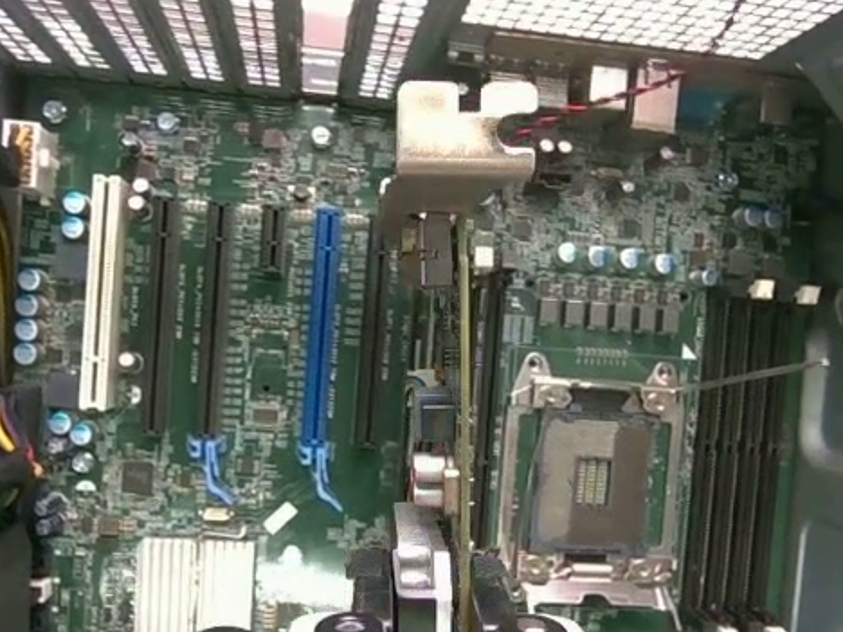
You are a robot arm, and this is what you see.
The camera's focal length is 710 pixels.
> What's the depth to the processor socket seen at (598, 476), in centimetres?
29.2 cm
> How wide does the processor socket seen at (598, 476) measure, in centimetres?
7.7 cm
